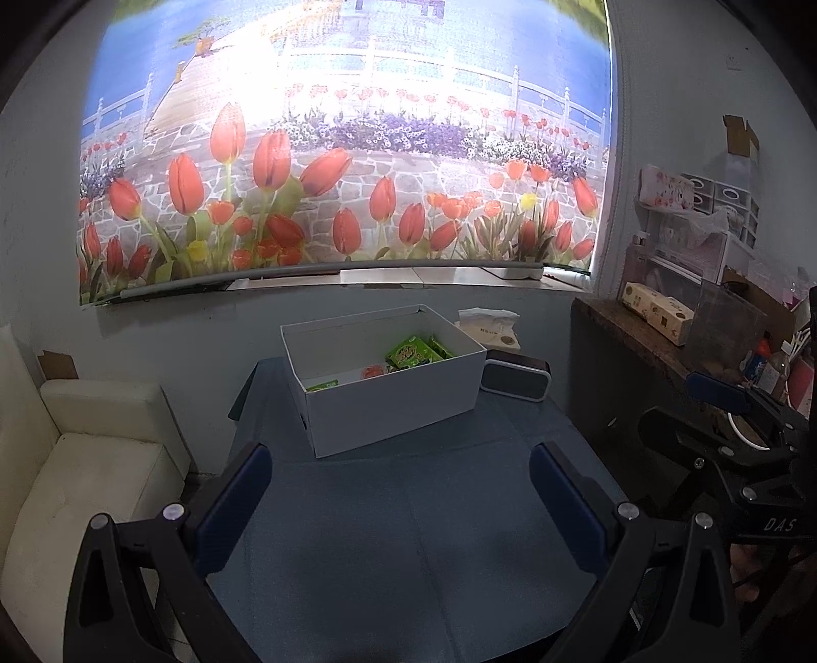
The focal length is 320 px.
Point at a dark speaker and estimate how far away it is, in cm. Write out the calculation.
Pixel: (516, 380)
Edge pixels: (511, 397), (521, 354)
Size in pixels = sqrt((521 - 511)^2 + (397 - 354)^2) = 44 px
Physical size ≈ 8.4 cm
Depth = focal length * physical size / size in pixels = 320 * 8.4 / 44 = 61.1 cm
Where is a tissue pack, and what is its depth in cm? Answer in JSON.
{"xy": [488, 326], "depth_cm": 62.3}
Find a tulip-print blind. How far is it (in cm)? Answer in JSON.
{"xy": [332, 178], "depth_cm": 56.1}
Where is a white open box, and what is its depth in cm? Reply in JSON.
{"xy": [393, 408], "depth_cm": 44.6}
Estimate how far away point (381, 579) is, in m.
0.28
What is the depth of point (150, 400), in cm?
65.5
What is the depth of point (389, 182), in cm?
59.5
